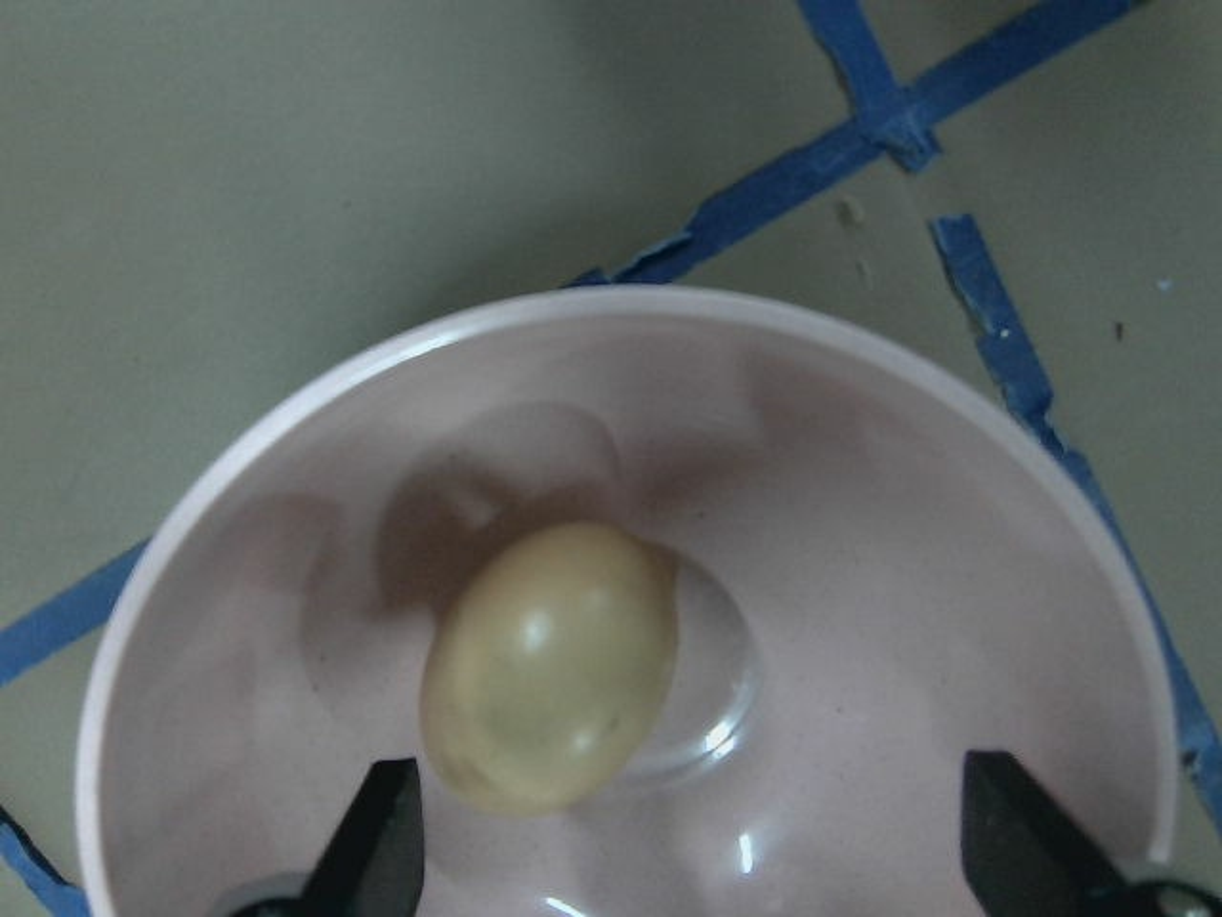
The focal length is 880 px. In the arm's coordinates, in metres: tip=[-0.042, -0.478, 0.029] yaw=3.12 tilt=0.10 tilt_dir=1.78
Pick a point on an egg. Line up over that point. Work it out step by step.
Egg: pixel (548, 665)
Where the gripper would land: (673, 717)
Offset right in the picture: about -0.023 m
Offset up in the picture: about 0.021 m
Picture right, in the arm's axes = (cos(yaw), sin(yaw)) = (cos(3.12), sin(3.12)) = (-1.000, 0.022)
Picture up, in the arm's axes = (-sin(yaw), cos(yaw)) = (-0.022, -1.000)
Move = offset right * picture right + offset up * picture up = -0.023 * (-1.000, 0.022) + 0.021 * (-0.022, -1.000) = (0.023, -0.022) m
Target = tip + move = (-0.042, -0.478) + (0.023, -0.022) = (-0.019, -0.500) m
Length of the move = sqrt(0.023^2 + (-0.022)^2) = 0.032 m
Lined up before the move (within 0.02 m)? 0.032 >= 0.02, so no
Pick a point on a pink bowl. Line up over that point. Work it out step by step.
Pink bowl: pixel (917, 383)
Where the gripper would land: (673, 717)
Offset right in the picture: about 0.039 m
Offset up in the picture: about 0.071 m
Picture right, in the arm's axes = (cos(yaw), sin(yaw)) = (cos(3.12), sin(3.12)) = (-1.000, 0.022)
Picture up, in the arm's axes = (-sin(yaw), cos(yaw)) = (-0.022, -1.000)
Move = offset right * picture right + offset up * picture up = 0.039 * (-1.000, 0.022) + 0.071 * (-0.022, -1.000) = (-0.041, -0.070) m
Target = tip + move = (-0.042, -0.478) + (-0.041, -0.070) = (-0.083, -0.548) m
Length of the move = sqrt((-0.041)^2 + (-0.070)^2) = 0.081 m
Lined up before the move (within 0.02 m)? 0.081 >= 0.02, so no
